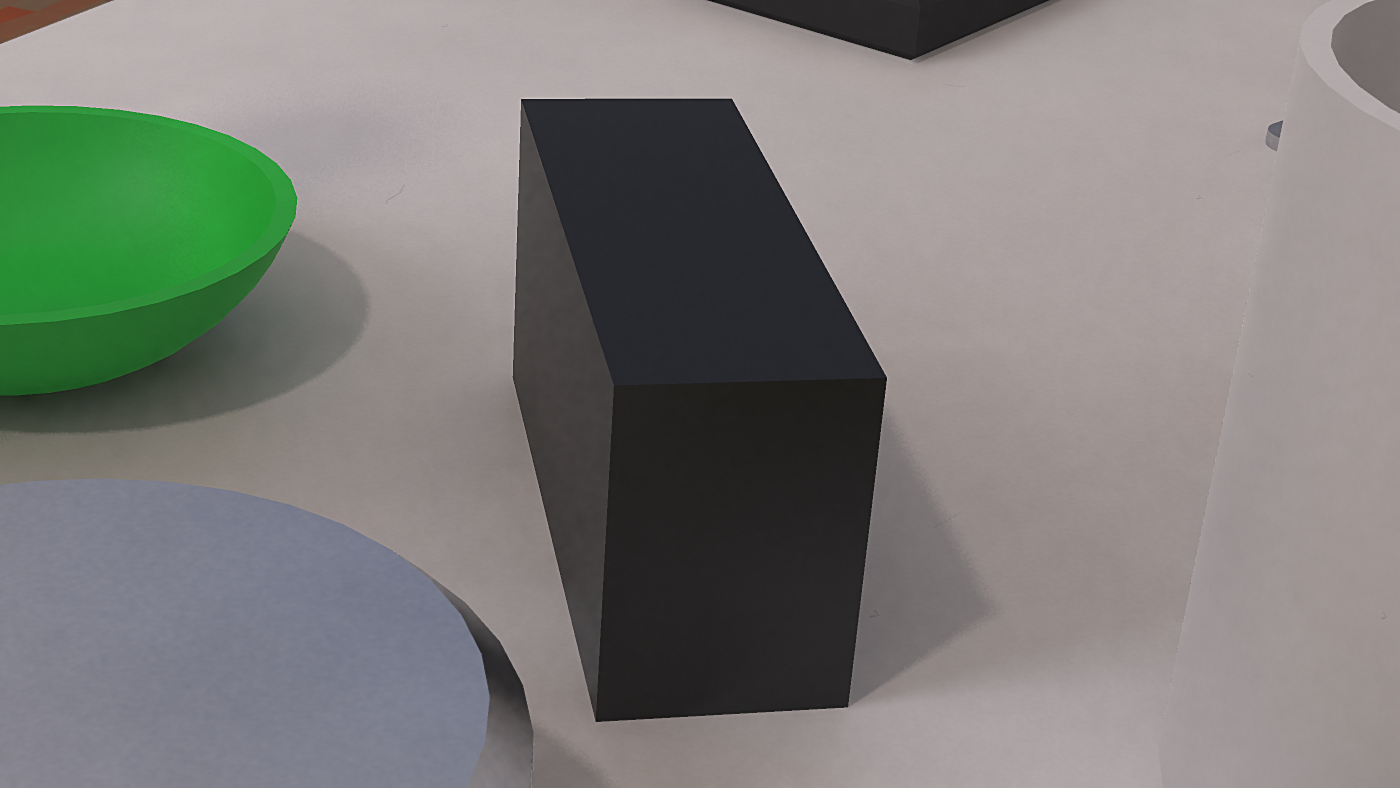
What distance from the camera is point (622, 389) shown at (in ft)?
0.77

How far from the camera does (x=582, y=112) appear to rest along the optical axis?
30.4cm

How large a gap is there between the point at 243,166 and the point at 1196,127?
0.20 metres

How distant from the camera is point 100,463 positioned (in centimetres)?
29.7

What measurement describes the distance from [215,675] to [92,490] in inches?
1.40

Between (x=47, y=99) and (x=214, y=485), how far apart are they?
0.15m

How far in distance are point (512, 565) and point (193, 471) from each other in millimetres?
48

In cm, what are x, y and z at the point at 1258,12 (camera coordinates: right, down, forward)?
(12.9, -8.8, 51.2)

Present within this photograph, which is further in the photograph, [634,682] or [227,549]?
[634,682]

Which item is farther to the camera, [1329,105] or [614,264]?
[614,264]

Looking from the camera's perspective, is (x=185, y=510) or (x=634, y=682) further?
(x=634, y=682)

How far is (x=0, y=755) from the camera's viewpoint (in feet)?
0.61

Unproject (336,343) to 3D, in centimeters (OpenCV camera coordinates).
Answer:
(-5.5, -0.8, 33.3)

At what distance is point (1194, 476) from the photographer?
1.031 ft

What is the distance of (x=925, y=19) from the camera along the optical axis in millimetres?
461

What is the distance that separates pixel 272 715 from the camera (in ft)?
0.63

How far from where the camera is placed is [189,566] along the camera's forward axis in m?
0.21

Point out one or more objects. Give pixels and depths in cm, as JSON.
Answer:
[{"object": "block", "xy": [690, 411], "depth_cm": 23.7}]
